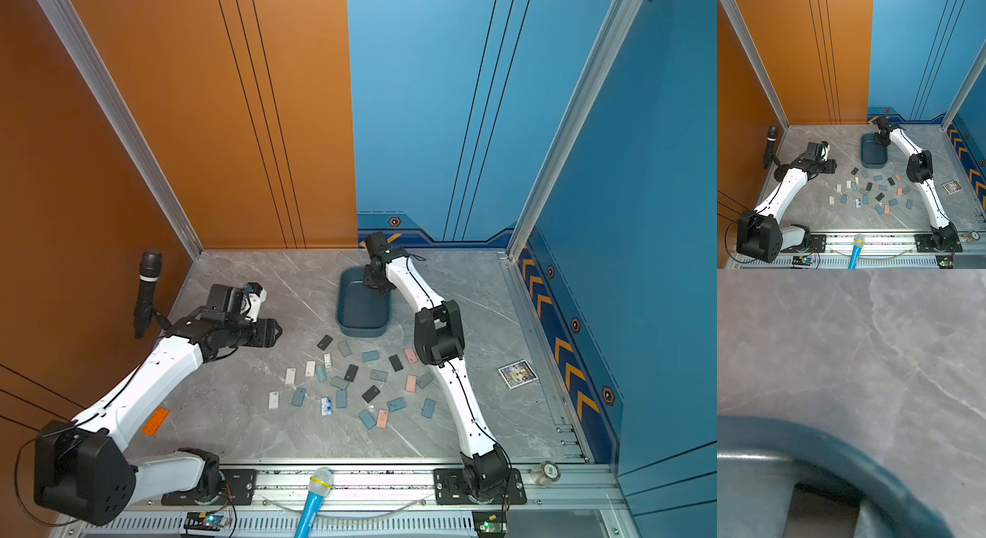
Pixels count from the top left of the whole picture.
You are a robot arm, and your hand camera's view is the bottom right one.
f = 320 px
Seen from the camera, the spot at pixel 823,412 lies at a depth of 5 in.
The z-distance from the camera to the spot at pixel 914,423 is 5 in.
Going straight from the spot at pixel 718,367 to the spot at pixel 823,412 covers 2 in.
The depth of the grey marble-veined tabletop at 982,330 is 5 in.
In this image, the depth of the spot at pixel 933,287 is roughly 5 in.
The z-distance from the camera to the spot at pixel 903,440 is 5 in.
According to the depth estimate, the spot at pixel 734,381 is 5 in from the camera.
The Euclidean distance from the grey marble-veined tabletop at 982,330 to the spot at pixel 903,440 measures 2 in.
